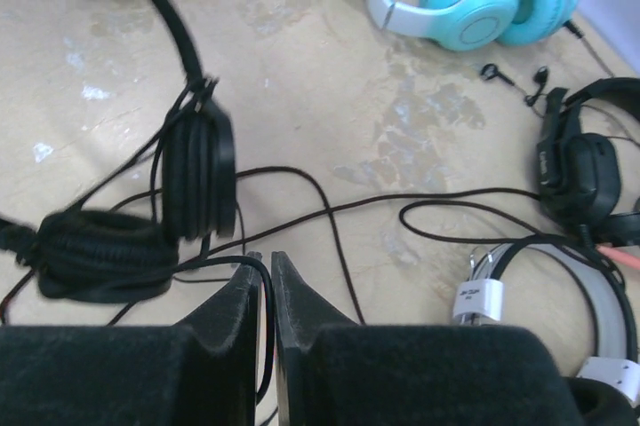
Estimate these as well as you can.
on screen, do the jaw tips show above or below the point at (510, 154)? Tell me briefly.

The jaw tips appear below the point at (510, 154) in the photo.

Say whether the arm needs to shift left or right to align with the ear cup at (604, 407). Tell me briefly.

My answer: right.

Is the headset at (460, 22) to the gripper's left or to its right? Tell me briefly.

Going by the photo, right.

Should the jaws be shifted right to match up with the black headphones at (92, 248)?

No

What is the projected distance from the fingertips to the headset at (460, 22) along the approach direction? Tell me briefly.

Something like 10.8 in.

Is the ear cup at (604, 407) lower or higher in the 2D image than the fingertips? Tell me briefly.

The ear cup at (604, 407) is lower in the 2D image.

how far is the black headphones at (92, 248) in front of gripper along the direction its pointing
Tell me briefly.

0.9 in along the approach axis.

